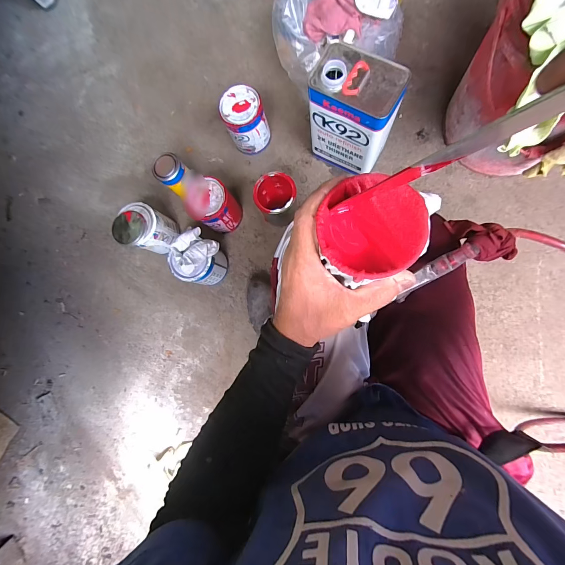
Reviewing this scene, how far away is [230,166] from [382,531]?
0.83 m

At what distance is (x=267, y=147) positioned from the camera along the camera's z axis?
0.81 m

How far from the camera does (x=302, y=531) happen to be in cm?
19.1

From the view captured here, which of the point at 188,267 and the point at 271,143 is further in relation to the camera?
the point at 271,143

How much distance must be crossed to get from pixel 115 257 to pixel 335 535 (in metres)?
0.88

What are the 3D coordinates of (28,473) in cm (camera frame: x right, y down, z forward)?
(-72.4, 54.5, 82.4)

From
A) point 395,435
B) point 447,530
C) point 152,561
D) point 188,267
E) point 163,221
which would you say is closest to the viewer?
point 447,530

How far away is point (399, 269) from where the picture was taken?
210 mm

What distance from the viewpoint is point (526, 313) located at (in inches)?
26.63

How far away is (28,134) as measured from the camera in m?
0.95

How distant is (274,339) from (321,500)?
0.13m

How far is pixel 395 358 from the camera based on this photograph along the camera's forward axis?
1.253 ft

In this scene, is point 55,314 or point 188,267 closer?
point 188,267

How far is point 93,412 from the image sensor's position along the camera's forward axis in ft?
2.65

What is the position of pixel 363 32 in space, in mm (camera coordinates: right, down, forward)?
(182, -561, 648)

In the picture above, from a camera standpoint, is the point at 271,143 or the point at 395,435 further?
the point at 271,143

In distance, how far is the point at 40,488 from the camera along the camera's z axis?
81.4 cm

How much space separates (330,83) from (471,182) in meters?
0.45

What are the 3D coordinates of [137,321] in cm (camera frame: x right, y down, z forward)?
(-41.1, 11.2, 82.0)

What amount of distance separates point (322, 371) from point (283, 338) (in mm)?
114

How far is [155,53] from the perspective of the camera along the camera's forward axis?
89.8 cm

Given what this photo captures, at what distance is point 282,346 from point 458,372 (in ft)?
0.76

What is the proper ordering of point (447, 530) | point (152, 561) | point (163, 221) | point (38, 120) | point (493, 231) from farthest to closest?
point (38, 120)
point (163, 221)
point (493, 231)
point (152, 561)
point (447, 530)
